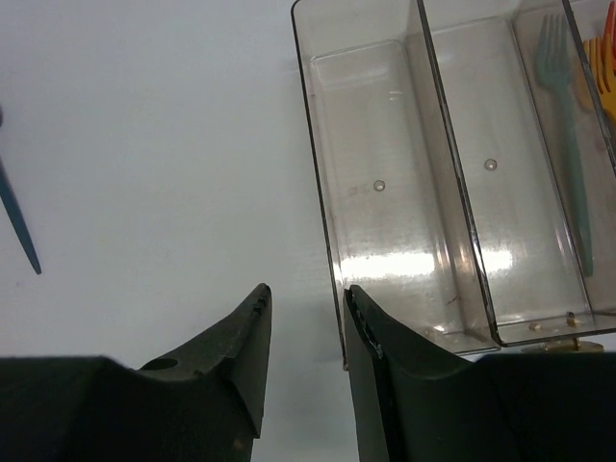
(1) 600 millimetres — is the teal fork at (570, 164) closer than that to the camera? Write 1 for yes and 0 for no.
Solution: 1
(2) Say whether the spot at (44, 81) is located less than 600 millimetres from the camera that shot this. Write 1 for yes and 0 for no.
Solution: 1
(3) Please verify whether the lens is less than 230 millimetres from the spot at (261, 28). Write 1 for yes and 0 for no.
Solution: 0
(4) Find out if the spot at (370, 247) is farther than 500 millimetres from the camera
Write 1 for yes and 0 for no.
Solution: 0
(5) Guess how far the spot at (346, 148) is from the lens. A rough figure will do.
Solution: It's roughly 276 millimetres from the lens.
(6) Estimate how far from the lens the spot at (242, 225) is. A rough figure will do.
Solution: 279 millimetres from the camera.
